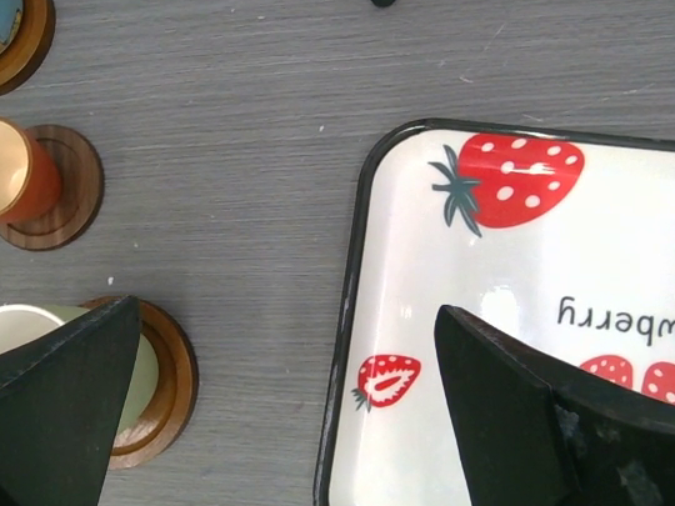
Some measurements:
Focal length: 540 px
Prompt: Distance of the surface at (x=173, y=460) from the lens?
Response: 13.2 inches.

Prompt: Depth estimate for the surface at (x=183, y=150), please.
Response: 14.2 inches.

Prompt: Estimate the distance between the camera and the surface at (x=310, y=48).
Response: 14.2 inches.

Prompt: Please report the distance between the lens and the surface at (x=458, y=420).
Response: 5.2 inches.

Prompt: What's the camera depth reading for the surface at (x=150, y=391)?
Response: 12.4 inches.

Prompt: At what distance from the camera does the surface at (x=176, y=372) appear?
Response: 13.0 inches.

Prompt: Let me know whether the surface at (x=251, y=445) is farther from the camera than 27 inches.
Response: No.

